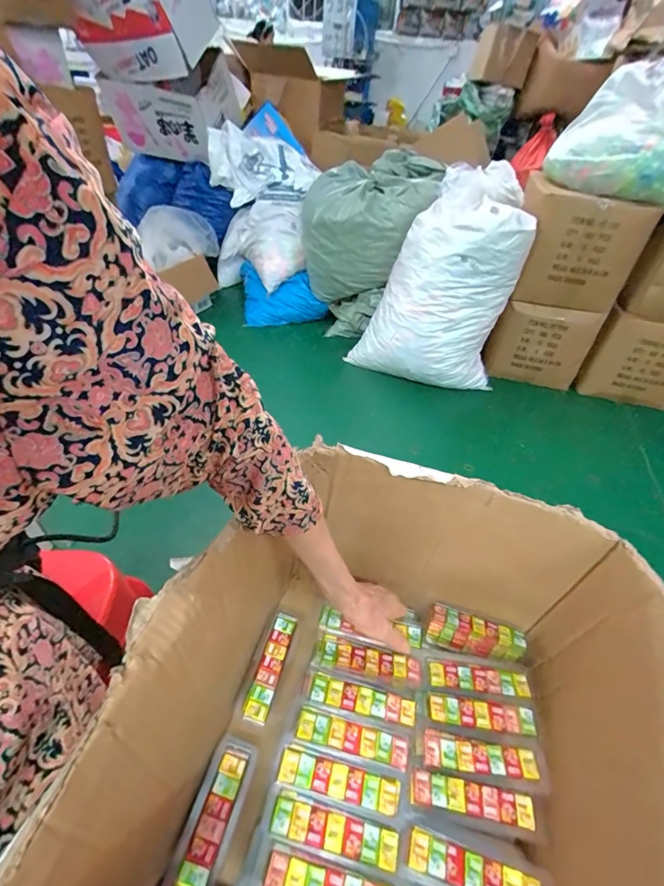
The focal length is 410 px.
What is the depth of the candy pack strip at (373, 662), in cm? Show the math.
Endpoints: (315, 647), (420, 674)
Actual size ≈ 13.2 cm
Size in pixels = √((420 − 315)² + (674 − 647)²) = 108 px
Depth = focal length × actual size ÷ size in pixels = 410 × 13.2 ÷ 108 = 50.1 cm
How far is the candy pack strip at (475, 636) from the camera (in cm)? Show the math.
Endpoints: (427, 621), (525, 654)
Actual size ≈ 13.8 cm
Size in pixels = √((525 − 427)² + (654 − 621)²) = 103 px
Depth = focal length × actual size ÷ size in pixels = 410 × 13.8 ÷ 103 = 54.9 cm
